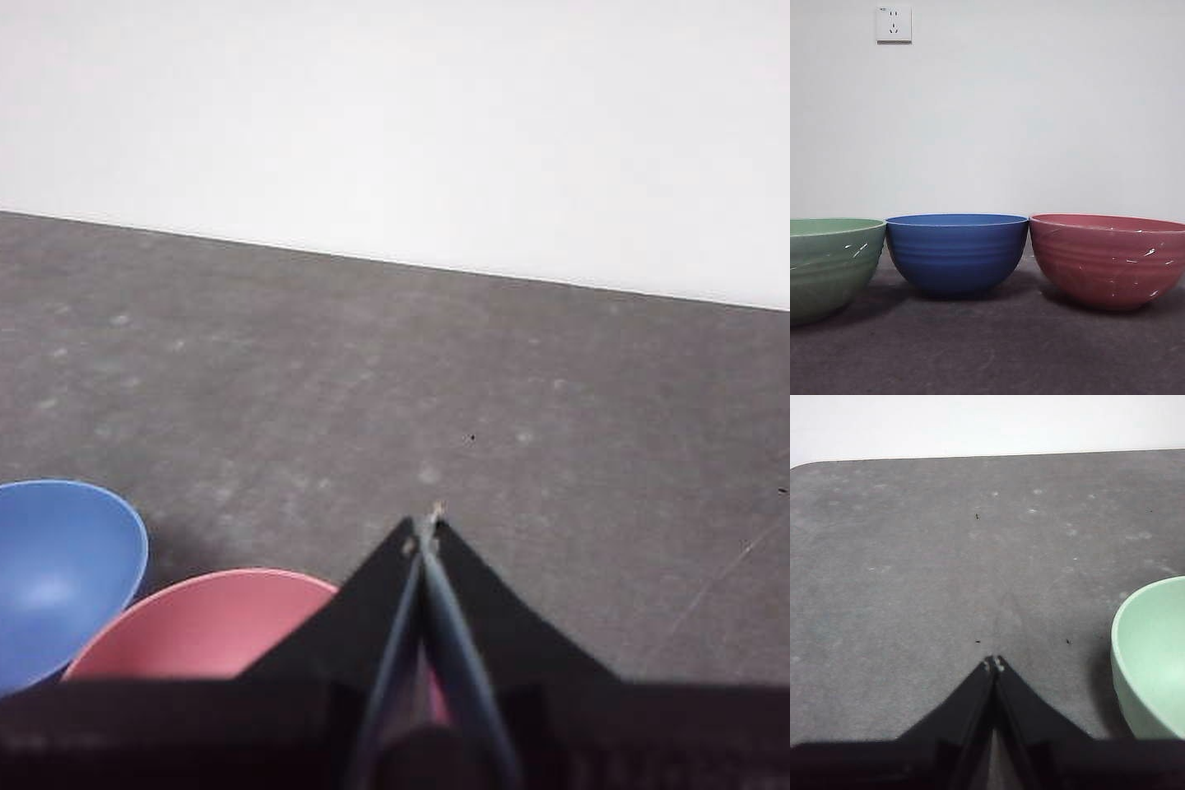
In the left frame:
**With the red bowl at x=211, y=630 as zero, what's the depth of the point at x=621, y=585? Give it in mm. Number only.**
79

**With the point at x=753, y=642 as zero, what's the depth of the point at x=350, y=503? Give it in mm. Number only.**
96

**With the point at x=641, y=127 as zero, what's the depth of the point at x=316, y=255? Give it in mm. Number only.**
154

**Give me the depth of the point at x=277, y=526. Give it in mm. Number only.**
500

